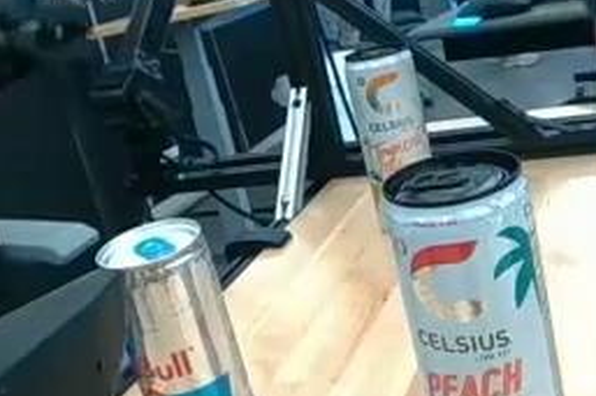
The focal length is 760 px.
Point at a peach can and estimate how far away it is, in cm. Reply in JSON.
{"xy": [478, 341], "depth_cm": 28.3}
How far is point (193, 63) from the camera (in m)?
2.683
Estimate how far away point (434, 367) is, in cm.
29.7
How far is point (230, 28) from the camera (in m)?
2.768
